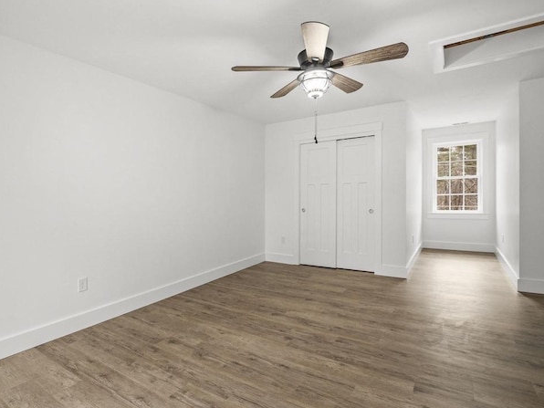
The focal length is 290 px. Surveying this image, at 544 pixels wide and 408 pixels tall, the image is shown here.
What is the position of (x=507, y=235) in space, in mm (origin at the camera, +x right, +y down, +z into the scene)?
(3667, 497, 4627)

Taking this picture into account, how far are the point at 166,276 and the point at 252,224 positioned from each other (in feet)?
6.32

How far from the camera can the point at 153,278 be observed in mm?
3456

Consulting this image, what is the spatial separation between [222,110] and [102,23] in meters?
2.34

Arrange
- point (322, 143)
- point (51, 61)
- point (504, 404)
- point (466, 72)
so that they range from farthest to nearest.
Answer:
point (322, 143) > point (466, 72) > point (51, 61) > point (504, 404)

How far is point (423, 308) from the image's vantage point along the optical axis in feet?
10.4

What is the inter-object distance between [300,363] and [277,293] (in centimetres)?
159

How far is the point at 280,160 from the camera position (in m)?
5.42

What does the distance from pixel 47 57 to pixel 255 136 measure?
318cm

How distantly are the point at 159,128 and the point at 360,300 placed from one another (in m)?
3.14

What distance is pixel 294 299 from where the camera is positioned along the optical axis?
348 centimetres

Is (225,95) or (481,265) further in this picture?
(481,265)

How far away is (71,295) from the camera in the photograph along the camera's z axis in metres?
2.68

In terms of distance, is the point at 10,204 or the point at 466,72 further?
the point at 466,72

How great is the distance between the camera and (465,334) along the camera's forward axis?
8.42ft

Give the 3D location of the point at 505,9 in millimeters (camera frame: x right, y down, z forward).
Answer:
(1657, -1383, 2113)

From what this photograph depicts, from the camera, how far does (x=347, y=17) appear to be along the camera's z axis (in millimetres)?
2163

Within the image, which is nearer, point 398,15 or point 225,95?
point 398,15

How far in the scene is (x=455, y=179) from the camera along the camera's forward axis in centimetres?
654

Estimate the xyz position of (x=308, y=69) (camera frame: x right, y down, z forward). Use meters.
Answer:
(0.29, -1.04, 2.29)

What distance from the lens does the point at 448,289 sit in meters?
3.80

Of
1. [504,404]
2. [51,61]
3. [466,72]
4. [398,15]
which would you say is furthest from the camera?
[466,72]

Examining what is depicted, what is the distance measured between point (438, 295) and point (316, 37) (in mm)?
3250
